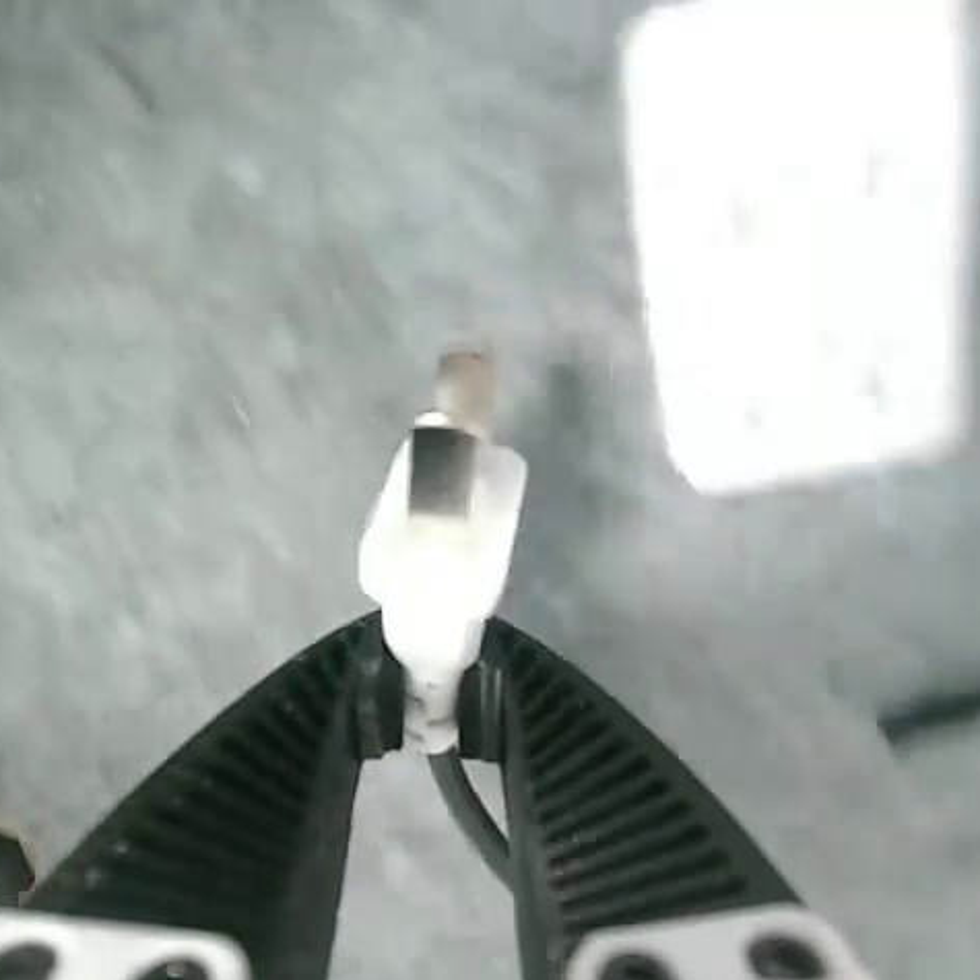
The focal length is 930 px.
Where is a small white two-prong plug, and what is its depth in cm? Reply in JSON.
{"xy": [440, 529], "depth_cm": 10.8}
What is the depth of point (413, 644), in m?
0.11
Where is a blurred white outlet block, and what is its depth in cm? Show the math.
Pixel: (797, 240)
Edges: (636, 247), (968, 247)
Apparent span = 968 - 636 = 332 px
Physical span ≈ 3.9 cm
Depth = focal length · physical span / apparent span = 930 · 3.9 / 332 = 10.9 cm
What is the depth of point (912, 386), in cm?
11.8
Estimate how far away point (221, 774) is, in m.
0.09
